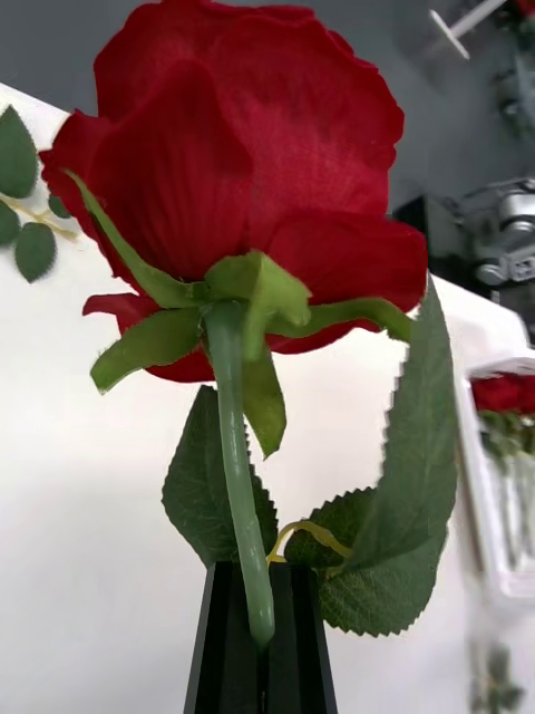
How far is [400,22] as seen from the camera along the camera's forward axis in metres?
3.02

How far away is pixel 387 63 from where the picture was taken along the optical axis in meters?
2.72

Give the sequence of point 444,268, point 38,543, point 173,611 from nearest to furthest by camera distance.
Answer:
point 38,543 < point 173,611 < point 444,268

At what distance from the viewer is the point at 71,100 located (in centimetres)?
122.8

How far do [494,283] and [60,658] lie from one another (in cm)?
241.0

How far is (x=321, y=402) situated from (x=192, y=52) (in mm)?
439

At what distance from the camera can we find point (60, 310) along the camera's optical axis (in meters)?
0.33

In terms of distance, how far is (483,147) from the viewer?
359.2 centimetres

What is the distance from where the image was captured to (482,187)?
10.706 feet

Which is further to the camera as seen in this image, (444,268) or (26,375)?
(444,268)

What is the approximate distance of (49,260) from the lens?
332mm

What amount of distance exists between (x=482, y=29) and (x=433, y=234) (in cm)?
377.6

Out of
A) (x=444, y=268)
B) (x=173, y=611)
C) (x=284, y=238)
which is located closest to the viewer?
(x=284, y=238)

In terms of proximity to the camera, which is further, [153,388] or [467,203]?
[467,203]

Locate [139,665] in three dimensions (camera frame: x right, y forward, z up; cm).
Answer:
(-9.1, 31.3, -22.4)

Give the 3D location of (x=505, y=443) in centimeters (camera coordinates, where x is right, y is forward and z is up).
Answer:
(41.7, 75.4, -15.0)

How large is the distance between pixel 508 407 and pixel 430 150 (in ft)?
8.87

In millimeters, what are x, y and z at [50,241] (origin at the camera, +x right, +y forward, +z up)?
(-164, 333, 89)

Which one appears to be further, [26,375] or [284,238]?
[26,375]

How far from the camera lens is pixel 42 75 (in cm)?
118.6

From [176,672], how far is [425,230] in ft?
7.21

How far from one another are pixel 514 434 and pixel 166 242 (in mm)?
824

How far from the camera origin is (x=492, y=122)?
12.832 feet
